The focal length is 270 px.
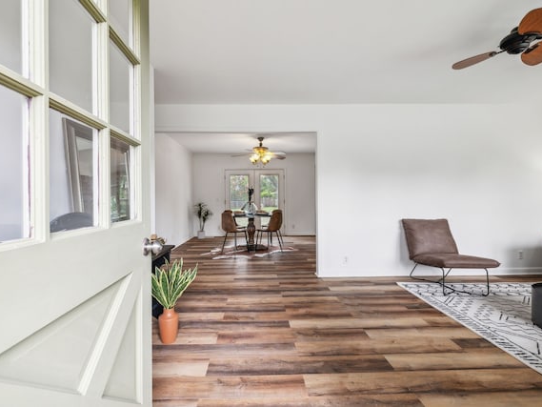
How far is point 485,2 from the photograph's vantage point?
196 cm

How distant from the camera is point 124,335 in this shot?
869 mm

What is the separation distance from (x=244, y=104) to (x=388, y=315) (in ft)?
10.4

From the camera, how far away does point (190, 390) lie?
1.60m

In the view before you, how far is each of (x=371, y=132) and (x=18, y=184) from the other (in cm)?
419

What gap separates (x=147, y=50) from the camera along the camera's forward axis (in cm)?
102

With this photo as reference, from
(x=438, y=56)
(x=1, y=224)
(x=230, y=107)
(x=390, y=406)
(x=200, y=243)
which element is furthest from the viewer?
(x=200, y=243)

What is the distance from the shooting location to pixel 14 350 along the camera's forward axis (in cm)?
46

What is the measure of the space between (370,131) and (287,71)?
1.74 m

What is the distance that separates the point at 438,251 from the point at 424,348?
81.0 inches

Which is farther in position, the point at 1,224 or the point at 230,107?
the point at 230,107

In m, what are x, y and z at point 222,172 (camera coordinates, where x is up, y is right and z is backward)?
(0.94, -1.51, -8.37)

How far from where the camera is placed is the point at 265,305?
9.41 feet

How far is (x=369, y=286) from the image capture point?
3.56 meters

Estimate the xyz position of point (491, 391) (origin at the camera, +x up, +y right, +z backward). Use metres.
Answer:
(-1.11, 1.29, -1.65)

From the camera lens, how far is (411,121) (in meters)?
4.09

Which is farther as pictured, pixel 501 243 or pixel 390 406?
pixel 501 243

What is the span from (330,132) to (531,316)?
2958 mm

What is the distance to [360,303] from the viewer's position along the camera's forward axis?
2961 mm

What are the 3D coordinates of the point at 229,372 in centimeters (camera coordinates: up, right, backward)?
(-109, -27, -176)

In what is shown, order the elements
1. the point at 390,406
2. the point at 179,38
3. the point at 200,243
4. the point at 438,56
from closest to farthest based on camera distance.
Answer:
the point at 390,406
the point at 179,38
the point at 438,56
the point at 200,243

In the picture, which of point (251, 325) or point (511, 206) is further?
point (511, 206)

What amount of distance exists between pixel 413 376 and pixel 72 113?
7.22ft
